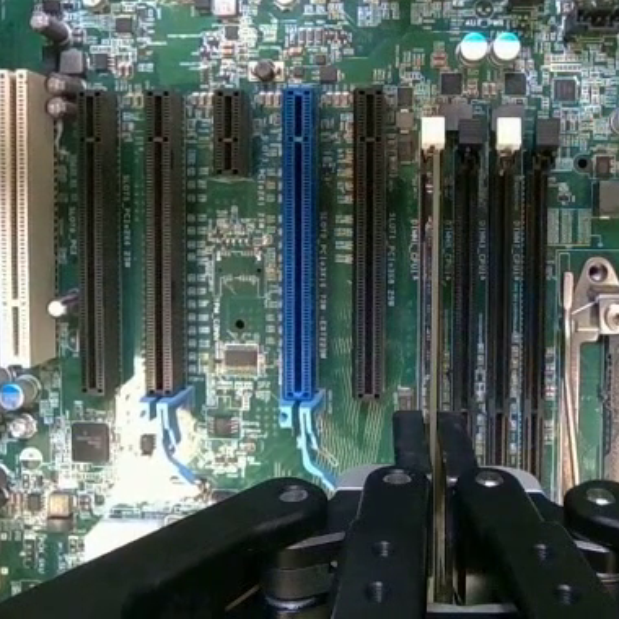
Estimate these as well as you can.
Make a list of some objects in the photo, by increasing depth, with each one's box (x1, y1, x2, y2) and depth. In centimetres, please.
white plastic connector: [495, 116, 523, 155]; 17.3 cm
white plastic connector: [420, 116, 446, 151]; 17.4 cm

